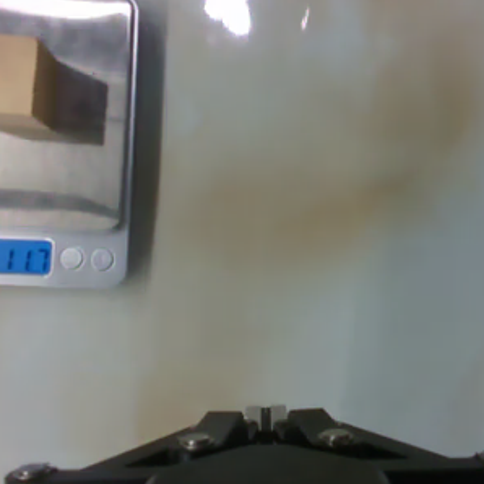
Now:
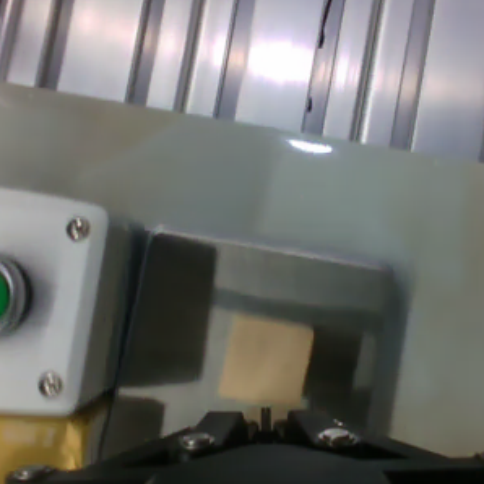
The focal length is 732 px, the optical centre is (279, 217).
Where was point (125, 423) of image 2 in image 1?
out of view
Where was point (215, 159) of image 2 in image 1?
out of view
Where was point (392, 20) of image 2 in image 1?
out of view
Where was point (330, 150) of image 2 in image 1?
out of view
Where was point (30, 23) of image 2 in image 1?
out of view
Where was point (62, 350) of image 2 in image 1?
out of view
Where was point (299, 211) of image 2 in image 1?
out of view
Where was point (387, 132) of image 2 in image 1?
out of view
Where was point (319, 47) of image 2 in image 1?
out of view
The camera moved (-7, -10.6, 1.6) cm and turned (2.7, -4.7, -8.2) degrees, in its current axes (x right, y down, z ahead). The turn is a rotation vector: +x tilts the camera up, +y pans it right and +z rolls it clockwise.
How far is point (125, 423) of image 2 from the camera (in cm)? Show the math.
Same point in image 1: out of view, so can't triangulate
Depth by eye ~ 29.9 cm
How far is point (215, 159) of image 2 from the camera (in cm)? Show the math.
Same point in image 1: out of view, so can't triangulate
Depth by eye ~ 32.1 cm
